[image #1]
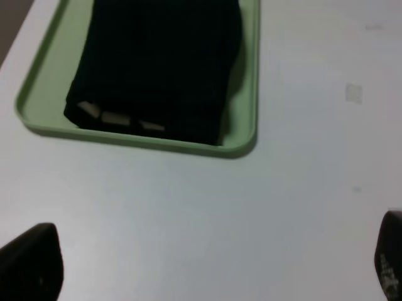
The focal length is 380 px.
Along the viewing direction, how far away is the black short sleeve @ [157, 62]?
That's 41.0 cm.
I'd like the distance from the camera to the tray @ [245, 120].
About 43.8 cm from the camera.
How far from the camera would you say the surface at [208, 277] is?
34.6 cm.
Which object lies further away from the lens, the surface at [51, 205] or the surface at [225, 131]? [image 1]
The farther one is the surface at [225, 131].
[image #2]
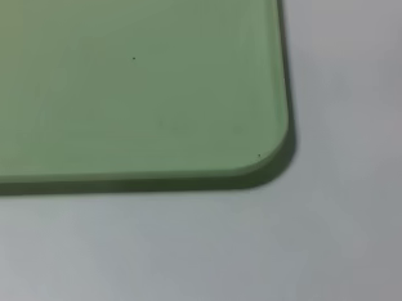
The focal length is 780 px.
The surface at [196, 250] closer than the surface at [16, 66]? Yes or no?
Yes
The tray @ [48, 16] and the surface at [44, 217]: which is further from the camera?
Probably the tray @ [48, 16].
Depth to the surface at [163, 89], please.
It's roughly 44.4 cm from the lens.
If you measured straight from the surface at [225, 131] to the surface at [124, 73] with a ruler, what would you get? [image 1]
About 12.6 cm.
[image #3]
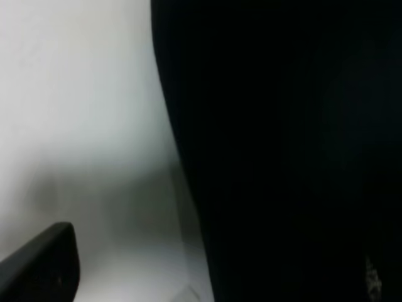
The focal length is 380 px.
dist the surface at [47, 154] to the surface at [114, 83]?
About 3.3 cm apart.
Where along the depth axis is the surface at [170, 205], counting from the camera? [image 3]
The surface at [170, 205] sits about 15.5 cm away.
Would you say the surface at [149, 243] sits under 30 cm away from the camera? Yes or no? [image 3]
Yes
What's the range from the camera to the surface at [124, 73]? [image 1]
39.4 cm.
